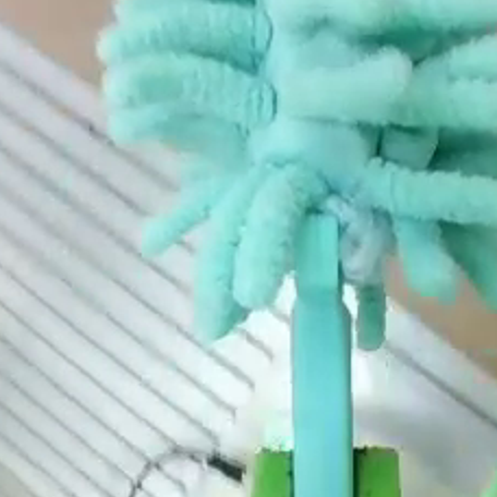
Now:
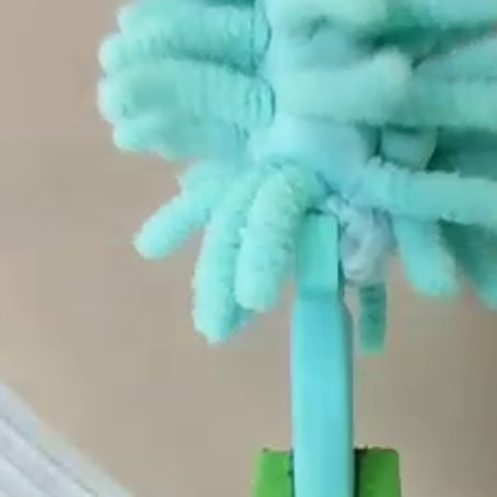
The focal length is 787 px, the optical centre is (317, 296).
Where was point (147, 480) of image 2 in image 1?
[89, 54]
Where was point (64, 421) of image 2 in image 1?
[24, 19]
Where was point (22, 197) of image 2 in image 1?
out of view
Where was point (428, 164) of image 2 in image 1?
moved
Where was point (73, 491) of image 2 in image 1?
[22, 183]
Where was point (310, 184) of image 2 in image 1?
moved
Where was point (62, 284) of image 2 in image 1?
out of view
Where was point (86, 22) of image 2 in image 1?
out of view
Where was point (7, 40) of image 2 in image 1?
out of view
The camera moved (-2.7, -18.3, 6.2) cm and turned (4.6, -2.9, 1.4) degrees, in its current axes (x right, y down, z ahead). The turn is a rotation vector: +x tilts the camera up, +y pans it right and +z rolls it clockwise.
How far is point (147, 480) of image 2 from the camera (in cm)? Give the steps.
Same point in image 1: (89, 54)
Lens distortion: too large to triangulate
Depth by eye ≈ 35.8 cm
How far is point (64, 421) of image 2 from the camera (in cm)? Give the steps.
Same point in image 1: (24, 19)
Lens distortion: too large to triangulate
Depth by eye ≈ 36.9 cm
